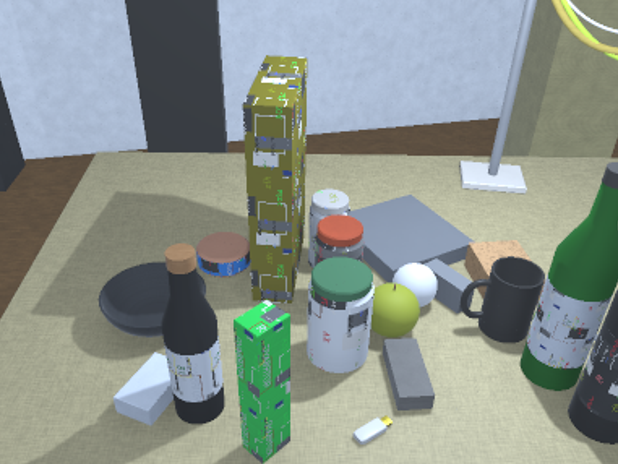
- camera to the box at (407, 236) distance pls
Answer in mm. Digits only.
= 1011
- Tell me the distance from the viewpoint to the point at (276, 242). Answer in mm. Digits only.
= 847
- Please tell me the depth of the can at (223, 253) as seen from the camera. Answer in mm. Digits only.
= 950
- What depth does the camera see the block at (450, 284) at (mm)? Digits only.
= 886
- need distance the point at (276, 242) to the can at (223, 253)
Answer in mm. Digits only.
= 137
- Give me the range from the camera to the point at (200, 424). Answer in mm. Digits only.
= 716
